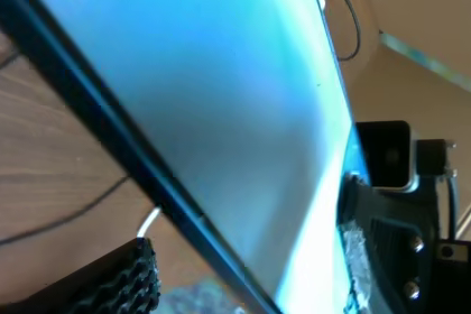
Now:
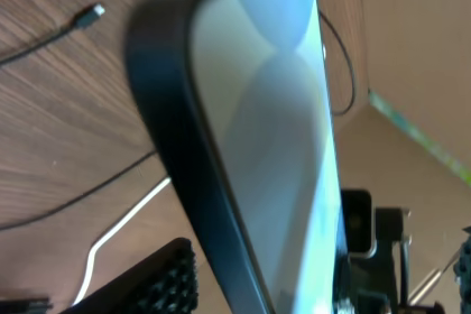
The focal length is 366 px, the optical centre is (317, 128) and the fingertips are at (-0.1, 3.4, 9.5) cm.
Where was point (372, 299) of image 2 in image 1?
[399, 228]
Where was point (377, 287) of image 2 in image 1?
[403, 217]
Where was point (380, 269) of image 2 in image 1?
[419, 204]
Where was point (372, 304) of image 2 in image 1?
[400, 233]
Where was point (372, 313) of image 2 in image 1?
[400, 244]
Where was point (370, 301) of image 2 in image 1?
[396, 229]
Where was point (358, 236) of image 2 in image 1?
[394, 170]
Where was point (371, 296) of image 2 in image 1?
[396, 225]
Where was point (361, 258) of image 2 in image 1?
[396, 192]
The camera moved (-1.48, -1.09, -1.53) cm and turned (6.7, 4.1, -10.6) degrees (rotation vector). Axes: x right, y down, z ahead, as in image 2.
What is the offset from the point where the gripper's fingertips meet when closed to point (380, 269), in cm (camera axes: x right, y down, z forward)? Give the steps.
Match in image 1: (419, 204)
Lens distortion: small
With the camera's turn undone = (419, 204) rotated by (-6.7, -4.1, 10.6) degrees = (375, 264)
Shift in x = 375 - 380 = -5 px, too small to triangulate
Depth ≈ 22.1 cm
Right of the camera = (x - centre x) × depth / focal length = (380 - 317) × 22.1 / 366 = 3.8 cm
Down from the camera = (y - centre y) × depth / focal length = (269 - 128) × 22.1 / 366 = 8.5 cm
From the fingertips = (right, down, depth) - fingertips = (3.8, 8.5, 22.1) - (-0.1, 3.4, 9.5) = (3.9, 5.1, 12.6) cm
Would closing now pinch that exact spot? no
